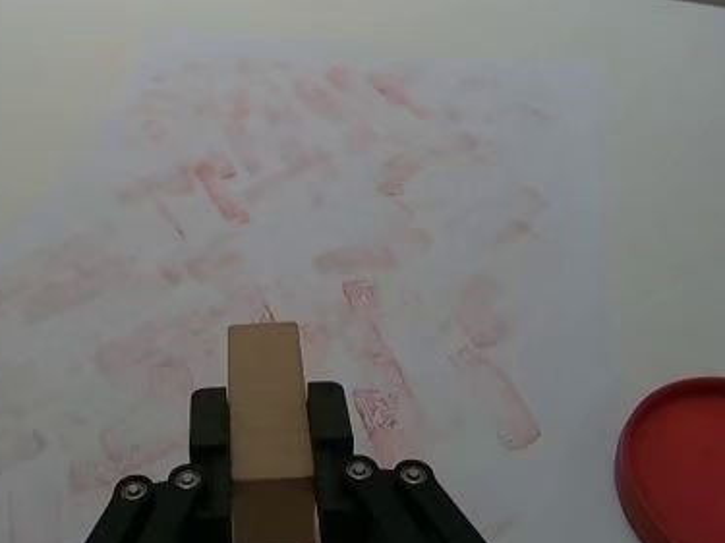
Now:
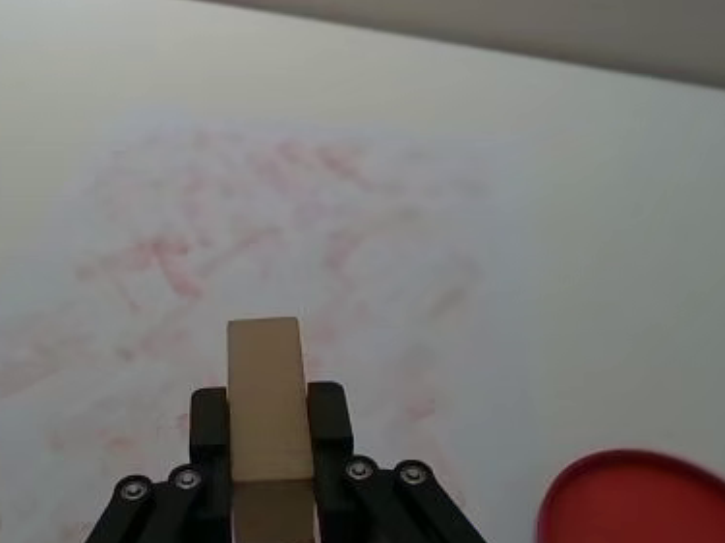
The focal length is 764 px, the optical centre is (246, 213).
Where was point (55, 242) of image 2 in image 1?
[94, 165]
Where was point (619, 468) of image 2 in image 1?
[707, 400]
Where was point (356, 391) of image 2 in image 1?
[417, 318]
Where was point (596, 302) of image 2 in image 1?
[672, 233]
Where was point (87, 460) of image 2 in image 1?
[134, 382]
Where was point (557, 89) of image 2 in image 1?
[623, 19]
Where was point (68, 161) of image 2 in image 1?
[106, 85]
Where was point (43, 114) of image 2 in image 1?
[79, 40]
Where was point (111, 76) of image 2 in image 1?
[149, 3]
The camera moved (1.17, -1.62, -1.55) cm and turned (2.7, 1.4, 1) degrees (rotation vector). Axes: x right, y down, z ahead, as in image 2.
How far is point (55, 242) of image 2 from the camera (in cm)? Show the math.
In image 1: (94, 165)
Lens distortion: small
Corrected for the turn = (94, 165) rotated by (-2.7, -1.4, -1) degrees = (74, 204)
Shift in y = 204 - 242 = -38 px
Pixels from centre = 204 - 213 = -9 px
Depth = (focal length * move down - pixels from centre * move ahead) / shift = (764 * (-1.62) - (-9) * (-1.55)) / (-38) = (-1237.68 - 13.95) / (-38) = -1251.63 / (-38) = 32.9 cm
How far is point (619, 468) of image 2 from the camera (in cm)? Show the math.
In image 1: (707, 400)
Lens distortion: small
Corrected for the turn = (707, 400) rotated by (-2.7, -1.4, -1) degrees = (691, 428)
Shift in x = 691 - 619 = 72 px
Pixels from centre = 691 - 246 = 445 px
Depth = (focal length * move right - pixels from centre * move ahead) / shift = (764 * 1.17 - 445 * (-1.55)) / 72 = (893.88 - (-689.75)) / 72 = 1583.63 / 72 = 22.0 cm
